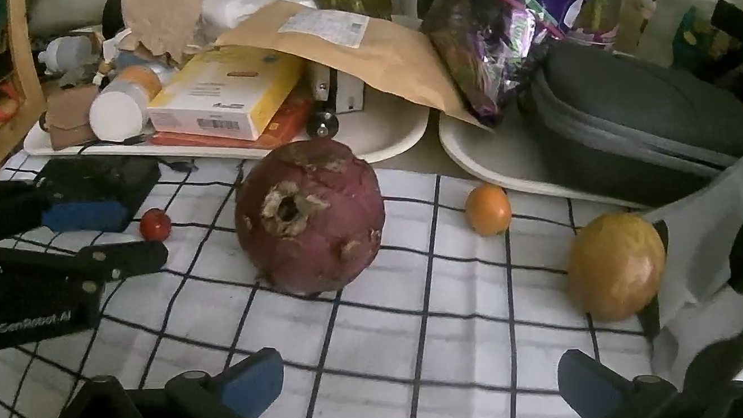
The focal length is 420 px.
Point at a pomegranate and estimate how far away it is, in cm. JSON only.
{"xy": [310, 217], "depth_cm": 17.2}
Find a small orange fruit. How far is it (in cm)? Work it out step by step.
Location: (488, 210)
Opposite edges: (481, 185), (494, 235)
Size in pixels = √((494 - 481)² + (235 - 185)²) = 52 px
Physical size ≈ 3.1 cm
Distance = focal length · physical size / size in pixels = 420 · 3.1 / 52 = 25.0 cm
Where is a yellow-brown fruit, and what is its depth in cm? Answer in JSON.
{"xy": [617, 266], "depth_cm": 19.5}
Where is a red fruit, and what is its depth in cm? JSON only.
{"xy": [156, 224], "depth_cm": 22.4}
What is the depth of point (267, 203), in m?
0.173
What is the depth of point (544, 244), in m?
0.252
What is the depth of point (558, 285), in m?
0.232
